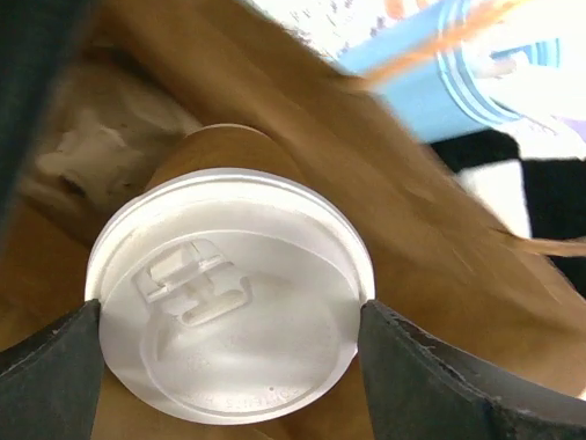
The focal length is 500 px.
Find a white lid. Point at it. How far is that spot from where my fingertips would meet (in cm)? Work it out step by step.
Where the fingertips would meet: at (231, 309), depth ≈ 14.9 cm
White lid: at (231, 283), depth ≈ 13.3 cm
Forward = object depth − fingertip depth = 13.3 − 14.9 = -1.6 cm
Right of the fingertips ≈ 0.0 cm
Down from the fingertips ≈ -0.9 cm
Distance = √(forward² + right² + down²) = √((-1.6)² + 0.0² + (-0.9)²) = 1.8 cm
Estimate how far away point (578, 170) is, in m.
0.404
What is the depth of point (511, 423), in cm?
6.7
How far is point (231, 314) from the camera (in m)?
0.138
